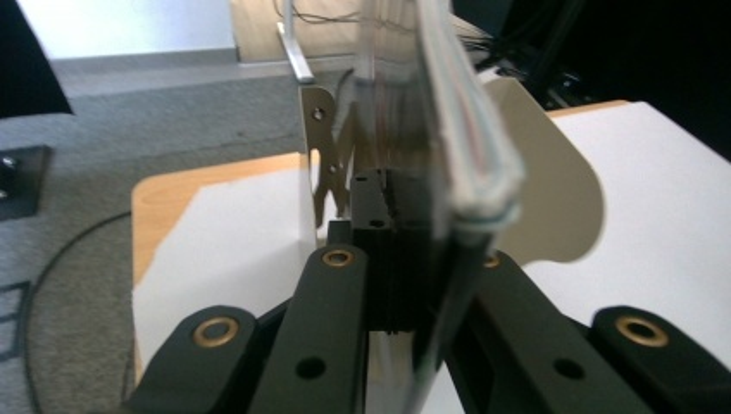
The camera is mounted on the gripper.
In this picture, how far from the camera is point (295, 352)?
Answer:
About 2 in
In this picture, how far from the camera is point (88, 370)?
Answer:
About 33 in
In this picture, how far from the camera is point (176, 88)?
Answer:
About 59 in
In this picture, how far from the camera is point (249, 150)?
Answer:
About 53 in
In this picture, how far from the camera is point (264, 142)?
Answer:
About 54 in
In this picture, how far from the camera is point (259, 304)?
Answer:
About 13 in
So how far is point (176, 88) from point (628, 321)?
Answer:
About 68 in
